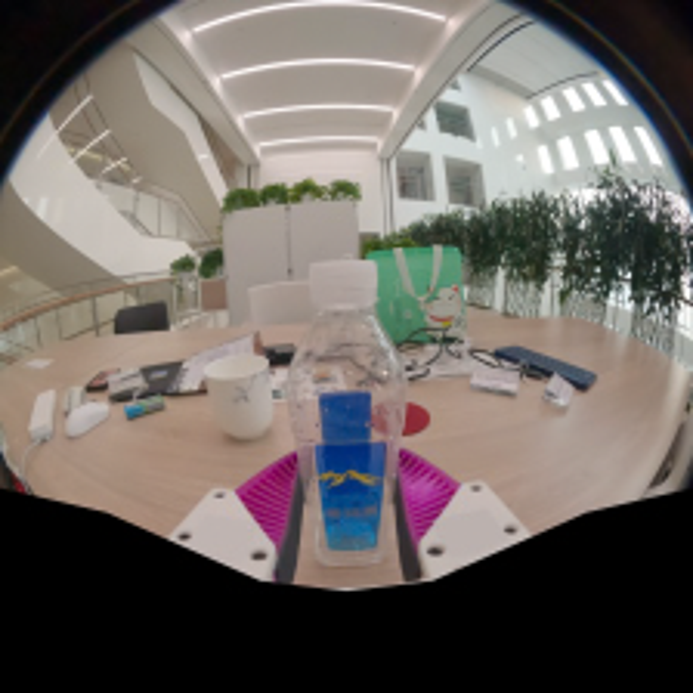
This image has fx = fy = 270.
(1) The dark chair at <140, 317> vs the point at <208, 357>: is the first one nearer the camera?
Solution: Nope
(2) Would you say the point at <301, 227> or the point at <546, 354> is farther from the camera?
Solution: I think the point at <301, 227>.
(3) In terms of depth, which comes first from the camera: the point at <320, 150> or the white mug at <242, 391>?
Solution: The white mug at <242, 391> is nearer the lens.
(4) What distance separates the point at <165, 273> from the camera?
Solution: Roughly 4.36 m from the viewpoint.
